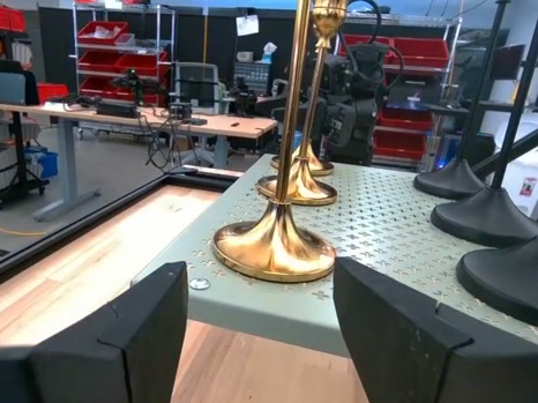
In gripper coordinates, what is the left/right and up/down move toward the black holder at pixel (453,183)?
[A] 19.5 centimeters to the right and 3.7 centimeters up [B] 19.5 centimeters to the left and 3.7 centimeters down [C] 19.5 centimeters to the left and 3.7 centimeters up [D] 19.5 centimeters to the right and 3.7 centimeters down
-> D
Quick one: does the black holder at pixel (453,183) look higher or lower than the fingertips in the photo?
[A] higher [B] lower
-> A
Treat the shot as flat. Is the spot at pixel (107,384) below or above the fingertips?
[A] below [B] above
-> A
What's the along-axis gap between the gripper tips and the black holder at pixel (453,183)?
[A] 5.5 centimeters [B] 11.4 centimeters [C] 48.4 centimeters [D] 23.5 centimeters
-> D
